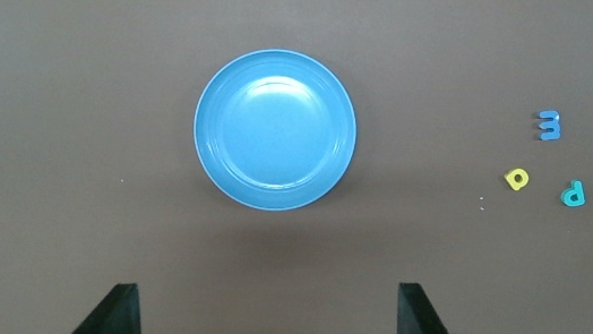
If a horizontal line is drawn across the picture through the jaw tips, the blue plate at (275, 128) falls above it.
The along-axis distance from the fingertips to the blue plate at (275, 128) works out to 39 cm.
